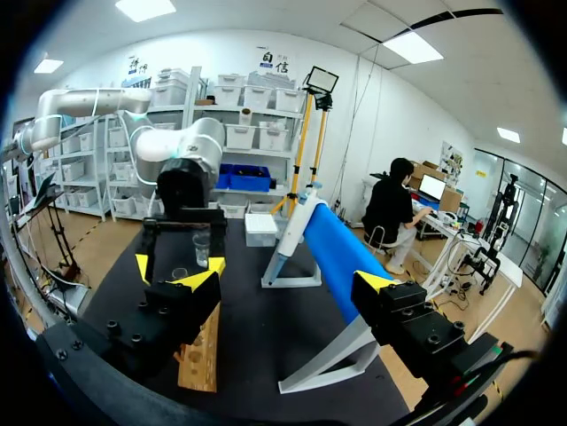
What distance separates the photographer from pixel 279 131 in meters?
1.695

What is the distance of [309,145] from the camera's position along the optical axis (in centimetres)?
234.3

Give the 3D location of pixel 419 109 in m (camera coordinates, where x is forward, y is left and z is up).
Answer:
(2.423, -2.407, 1.774)

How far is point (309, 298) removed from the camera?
1.439 feet

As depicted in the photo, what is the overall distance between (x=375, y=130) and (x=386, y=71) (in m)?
1.118

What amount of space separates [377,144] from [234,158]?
2.131 meters

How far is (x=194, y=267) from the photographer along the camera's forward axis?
473 mm

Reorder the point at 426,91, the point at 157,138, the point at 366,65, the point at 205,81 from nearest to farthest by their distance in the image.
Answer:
the point at 157,138 → the point at 205,81 → the point at 366,65 → the point at 426,91

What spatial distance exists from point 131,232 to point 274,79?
8.352ft

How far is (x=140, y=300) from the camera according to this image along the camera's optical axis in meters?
0.307

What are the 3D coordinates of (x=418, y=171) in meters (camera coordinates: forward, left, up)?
(2.517, -2.187, 0.590)

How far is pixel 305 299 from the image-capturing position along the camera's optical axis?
43.5cm

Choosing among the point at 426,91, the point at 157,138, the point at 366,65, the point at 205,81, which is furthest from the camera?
the point at 426,91

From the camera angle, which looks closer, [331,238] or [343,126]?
[331,238]

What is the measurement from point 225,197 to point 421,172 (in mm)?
3045

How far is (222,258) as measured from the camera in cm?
21.9

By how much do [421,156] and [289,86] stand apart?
8.796 ft

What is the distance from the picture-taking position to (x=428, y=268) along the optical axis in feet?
5.047

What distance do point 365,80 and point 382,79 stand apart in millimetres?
364

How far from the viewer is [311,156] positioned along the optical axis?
2.401m

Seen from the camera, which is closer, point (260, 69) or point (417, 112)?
point (260, 69)

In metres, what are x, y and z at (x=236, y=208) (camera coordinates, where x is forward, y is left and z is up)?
(1.973, 0.542, -0.009)

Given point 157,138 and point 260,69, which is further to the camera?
point 260,69
